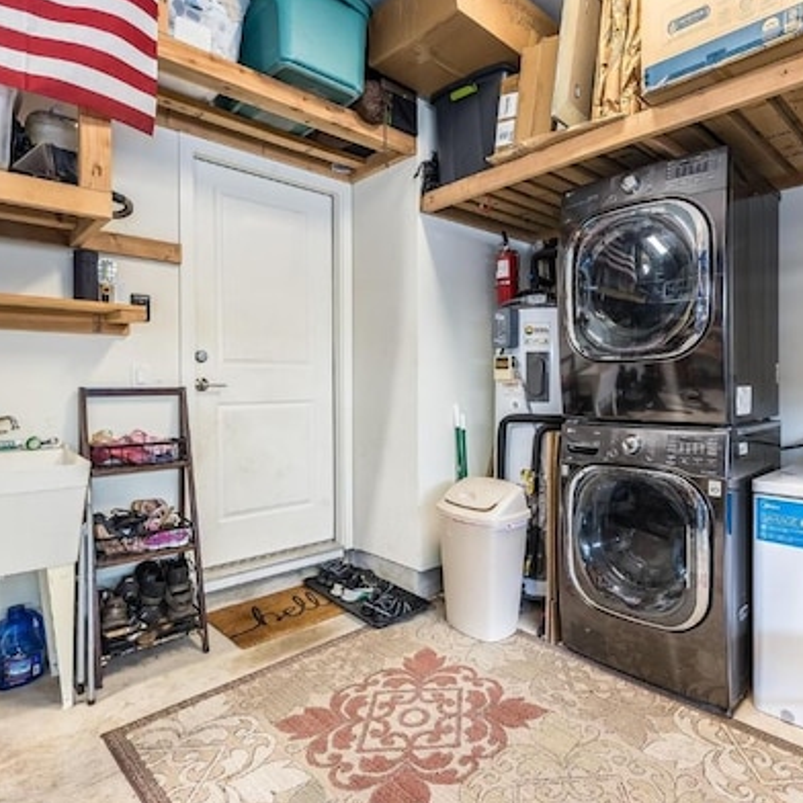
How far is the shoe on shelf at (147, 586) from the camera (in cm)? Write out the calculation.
Edge pixels: (146, 561), (154, 606)
Physical size ≈ 18.8 cm
Apparent size = √((154 − 146)² + (606 − 561)²) = 46 px
Focal length ≈ 550 px
Depth = focal length × physical size / apparent size = 550 × 18.8 / 46 = 224.8 cm
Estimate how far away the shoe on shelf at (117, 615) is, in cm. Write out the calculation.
Edge pixels: (113, 592), (113, 637)
Physical size ≈ 17.5 cm
Apparent size = 637 − 592 = 45 px
Depth = focal length × physical size / apparent size = 550 × 17.5 / 45 = 213.9 cm
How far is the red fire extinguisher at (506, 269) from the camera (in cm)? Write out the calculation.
Edge pixels: (507, 234), (505, 304)
Physical size ≈ 37.1 cm
Apparent size = √((507 − 505)² + (304 − 234)²) = 70 px
Depth = focal length × physical size / apparent size = 550 × 37.1 / 70 = 291.5 cm
